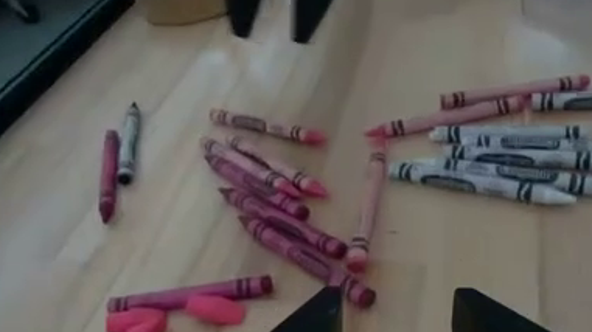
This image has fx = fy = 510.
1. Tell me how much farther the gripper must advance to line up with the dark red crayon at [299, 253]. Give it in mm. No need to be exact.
122 mm
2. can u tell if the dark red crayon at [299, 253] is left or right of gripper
left
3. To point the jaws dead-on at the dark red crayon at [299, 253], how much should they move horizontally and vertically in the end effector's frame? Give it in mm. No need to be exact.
37 mm to the left / 38 mm down
